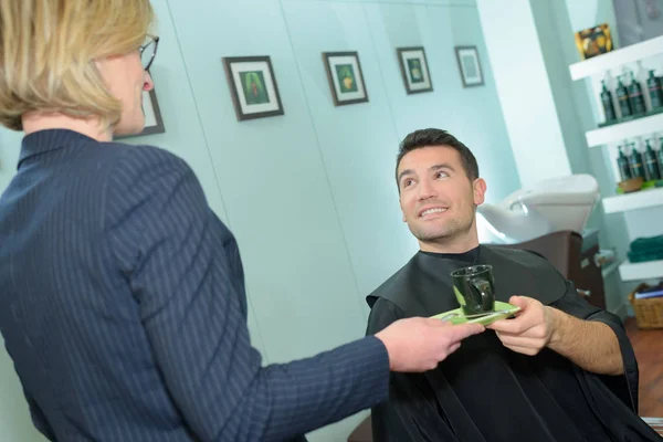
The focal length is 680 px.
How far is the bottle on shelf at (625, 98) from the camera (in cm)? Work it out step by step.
Opposite edges: (618, 76), (627, 118)
Actual span ≈ 27.4 cm
Span in pixels = √((627 - 618)² + (118 - 76)²) = 43 px
Depth = focal length · actual span / span in pixels = 680 · 27.4 / 43 = 433.3 cm
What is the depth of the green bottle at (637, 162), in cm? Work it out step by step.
Opposite edges: (633, 144), (639, 177)
Actual span ≈ 22.4 cm
Span in pixels = √((639 - 633)² + (177 - 144)²) = 34 px
Depth = focal length · actual span / span in pixels = 680 · 22.4 / 34 = 448.0 cm
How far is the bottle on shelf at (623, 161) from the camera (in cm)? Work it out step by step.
Opposite edges: (619, 145), (626, 180)
Actual span ≈ 23.5 cm
Span in pixels = √((626 - 619)² + (180 - 145)²) = 36 px
Depth = focal length · actual span / span in pixels = 680 · 23.5 / 36 = 443.9 cm
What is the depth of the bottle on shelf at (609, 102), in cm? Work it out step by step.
Opposite edges: (603, 80), (610, 124)
Actual span ≈ 29.1 cm
Span in pixels = √((610 - 603)² + (124 - 80)²) = 45 px
Depth = focal length · actual span / span in pixels = 680 · 29.1 / 45 = 439.7 cm
